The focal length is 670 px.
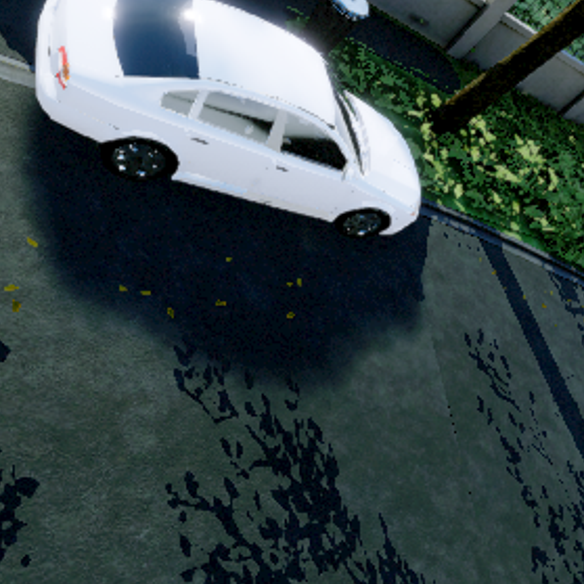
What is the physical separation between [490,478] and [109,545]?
4.44m

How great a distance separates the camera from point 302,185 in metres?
7.71

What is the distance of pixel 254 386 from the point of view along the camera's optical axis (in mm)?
6832

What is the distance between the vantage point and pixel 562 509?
817cm

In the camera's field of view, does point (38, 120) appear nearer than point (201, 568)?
No

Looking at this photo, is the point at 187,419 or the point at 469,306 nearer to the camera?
the point at 187,419

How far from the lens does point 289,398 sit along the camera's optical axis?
22.8 feet

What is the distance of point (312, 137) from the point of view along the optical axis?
356 inches

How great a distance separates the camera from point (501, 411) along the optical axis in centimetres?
852

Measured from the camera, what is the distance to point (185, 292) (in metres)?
7.01

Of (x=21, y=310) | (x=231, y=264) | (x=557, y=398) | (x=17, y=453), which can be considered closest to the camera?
(x=17, y=453)

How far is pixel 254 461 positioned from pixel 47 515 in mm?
1755

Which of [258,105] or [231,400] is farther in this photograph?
[258,105]

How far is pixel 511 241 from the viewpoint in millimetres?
10812

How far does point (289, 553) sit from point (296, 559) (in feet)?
0.27

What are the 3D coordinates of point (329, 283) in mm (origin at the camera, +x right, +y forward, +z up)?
(505, 8102, 93)

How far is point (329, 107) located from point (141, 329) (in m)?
3.09

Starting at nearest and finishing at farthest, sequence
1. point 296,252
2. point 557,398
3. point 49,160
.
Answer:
point 49,160
point 296,252
point 557,398

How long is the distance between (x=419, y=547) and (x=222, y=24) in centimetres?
573

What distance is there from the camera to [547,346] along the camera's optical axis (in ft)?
32.3

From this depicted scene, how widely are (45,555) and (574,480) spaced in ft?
21.5

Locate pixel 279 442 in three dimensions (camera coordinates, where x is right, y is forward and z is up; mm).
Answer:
(-71, 6641, -1470)

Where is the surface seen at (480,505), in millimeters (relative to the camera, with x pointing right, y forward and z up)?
(2220, 7511, -2513)
